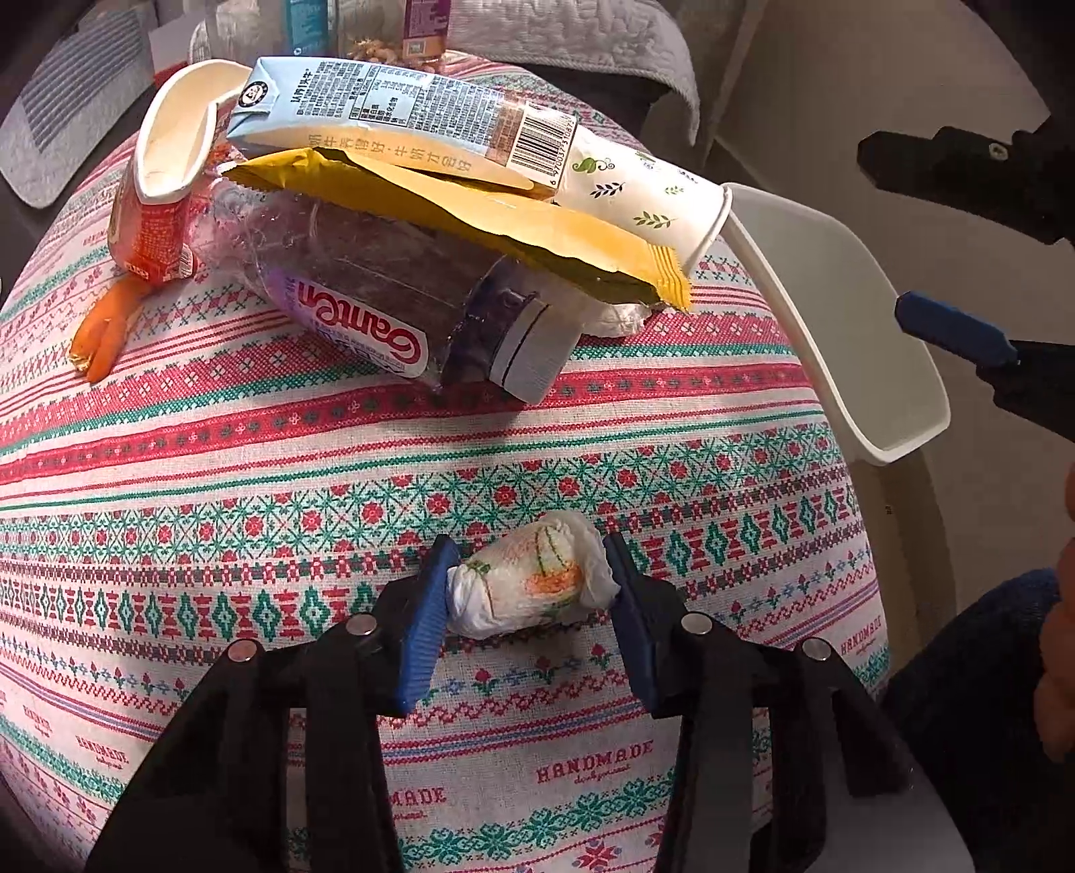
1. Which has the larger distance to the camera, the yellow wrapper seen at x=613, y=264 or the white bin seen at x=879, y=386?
white bin
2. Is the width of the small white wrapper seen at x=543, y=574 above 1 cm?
yes
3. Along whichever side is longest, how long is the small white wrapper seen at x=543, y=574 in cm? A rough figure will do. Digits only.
4
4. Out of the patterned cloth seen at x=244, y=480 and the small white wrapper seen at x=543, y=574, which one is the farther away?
patterned cloth
